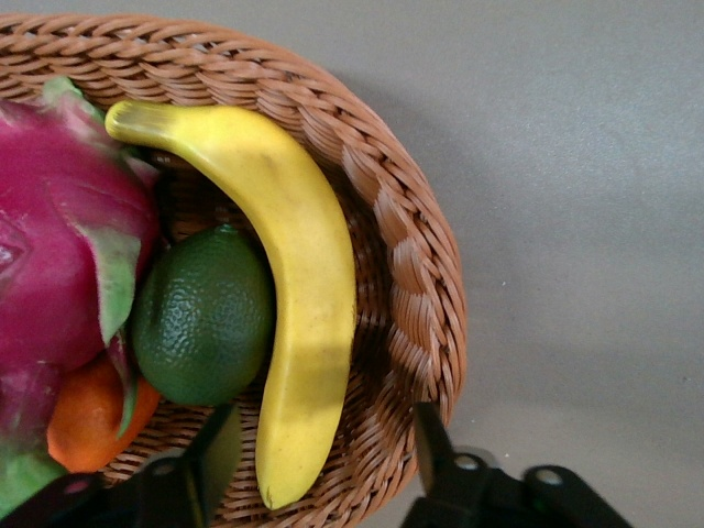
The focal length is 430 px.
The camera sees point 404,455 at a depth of 7 inches.
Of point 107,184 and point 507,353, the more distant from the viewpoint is point 507,353.
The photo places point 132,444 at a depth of 10 inches.
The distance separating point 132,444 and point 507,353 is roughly 9 inches.
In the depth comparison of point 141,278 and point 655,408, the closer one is point 141,278.
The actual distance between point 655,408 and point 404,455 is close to 6 inches.
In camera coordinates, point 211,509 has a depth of 5 inches.
